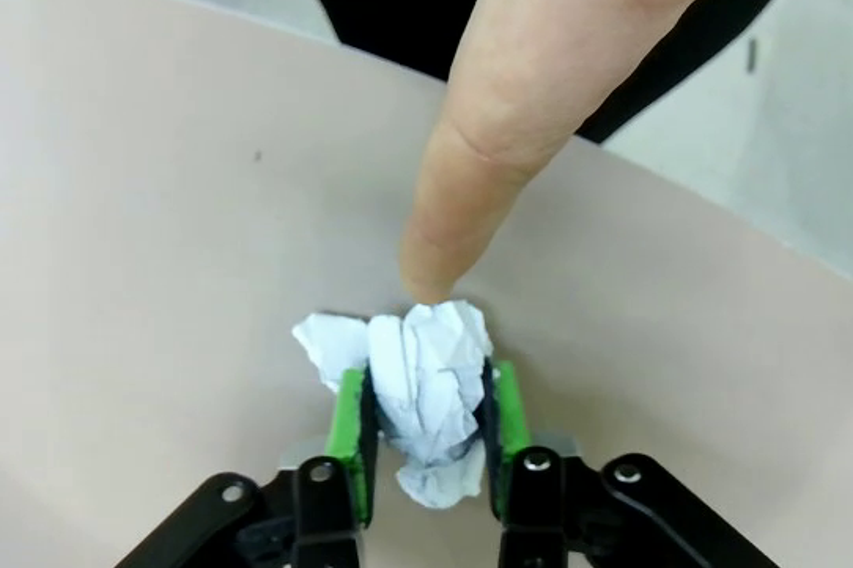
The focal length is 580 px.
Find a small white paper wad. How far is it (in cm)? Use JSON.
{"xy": [424, 384], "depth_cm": 15.0}
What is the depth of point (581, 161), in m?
0.176
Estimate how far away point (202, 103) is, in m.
0.192
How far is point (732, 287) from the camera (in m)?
0.167
